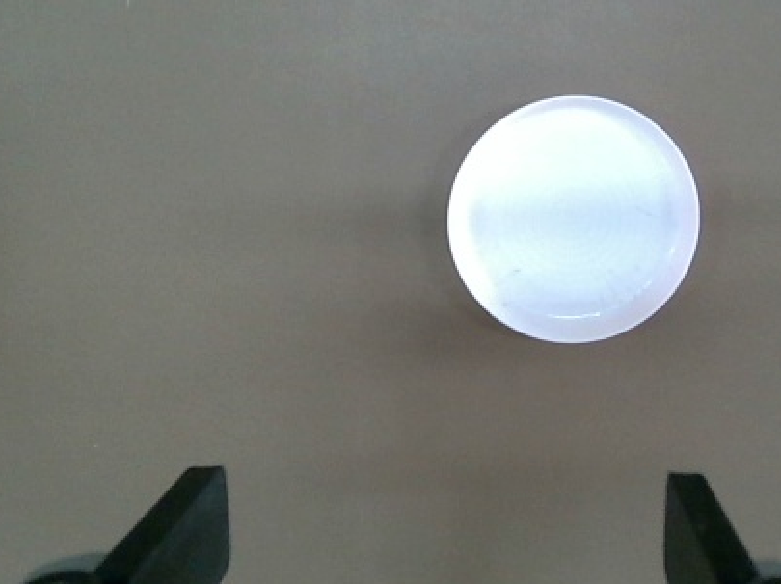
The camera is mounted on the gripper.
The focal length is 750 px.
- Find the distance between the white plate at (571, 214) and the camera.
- It's 56.4 cm away.
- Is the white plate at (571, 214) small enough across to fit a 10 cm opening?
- no
